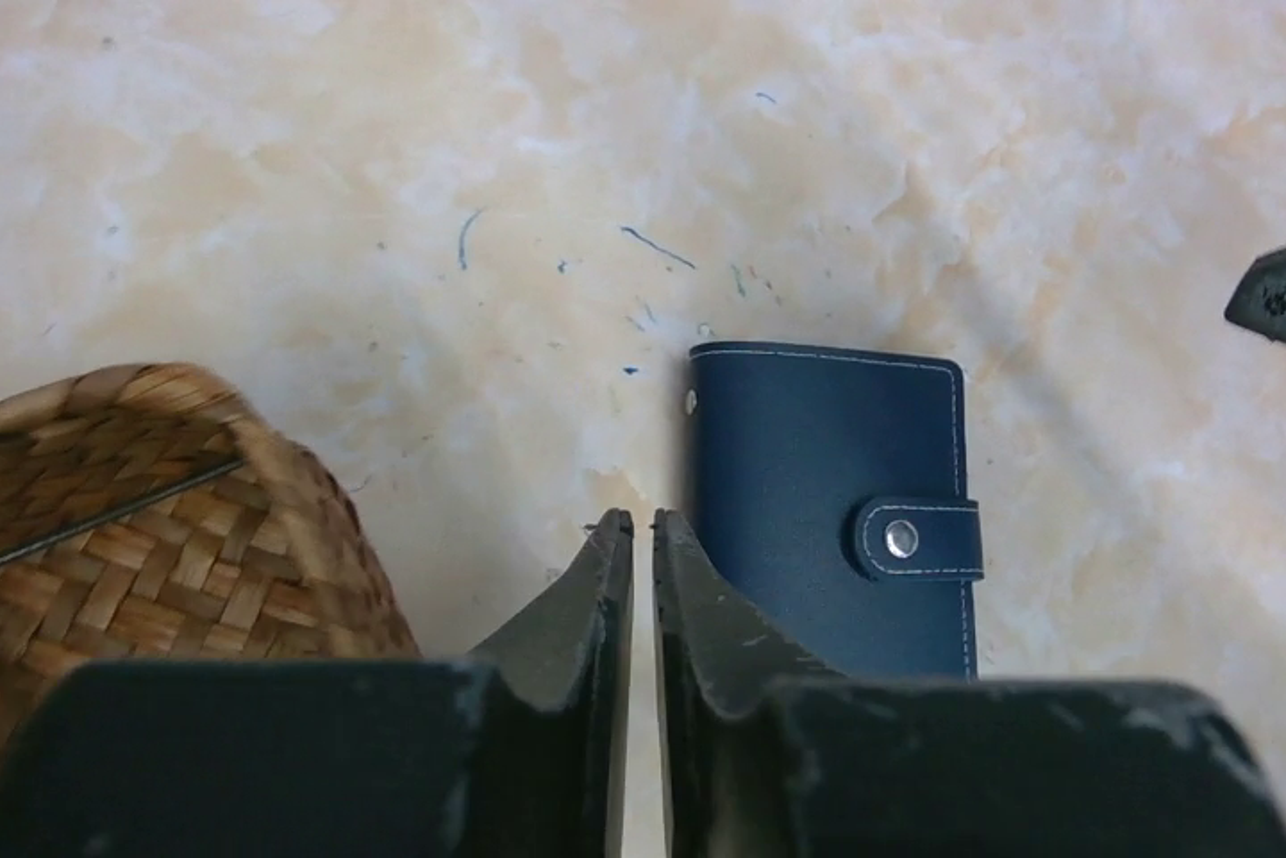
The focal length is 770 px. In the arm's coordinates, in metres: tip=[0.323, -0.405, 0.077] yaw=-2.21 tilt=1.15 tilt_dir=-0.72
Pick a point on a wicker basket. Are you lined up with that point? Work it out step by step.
Wicker basket: at (106, 519)
Where the gripper would land if lowered straight down: (601, 560)
Offset right in the image ≈ -0.116 m
Offset up in the image ≈ 0.005 m
Image right, in the arm's axes = (cos(yaw), sin(yaw)) = (cos(-2.21), sin(-2.21)) = (-0.597, -0.803)
Image up, in the arm's axes = (-sin(yaw), cos(yaw)) = (0.803, -0.597)
Move = offset right · image right + offset up · image up = -0.116 · (-0.597, -0.803) + 0.005 · (0.803, -0.597) = (0.073, 0.090) m
Target = tip + move = (0.323, -0.405) + (0.073, 0.090) = (0.396, -0.315) m
Distance to move = √(0.073² + 0.090²) = 0.116 m
Lined up (within 0.02 m)? 0.116 ≥ 0.02, so no
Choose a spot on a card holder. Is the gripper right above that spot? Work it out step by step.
Card holder: at (836, 519)
Where the gripper would land if lowered straight down: (601, 560)
Offset right in the image ≈ 0.059 m
Offset up in the image ≈ 0.009 m
Image right, in the arm's axes = (cos(yaw), sin(yaw)) = (cos(-2.21), sin(-2.21)) = (-0.597, -0.803)
Image up, in the arm's axes = (-sin(yaw), cos(yaw)) = (0.803, -0.597)
Move = offset right · image right + offset up · image up = 0.059 · (-0.597, -0.803) + 0.009 · (0.803, -0.597) = (-0.028, -0.053) m
Target = tip + move = (0.323, -0.405) + (-0.028, -0.053) = (0.295, -0.458) m
Distance to move = √((-0.028)² + (-0.053)²) = 0.060 m
Lined up (within 0.02 m)? 0.060 ≥ 0.02, so no
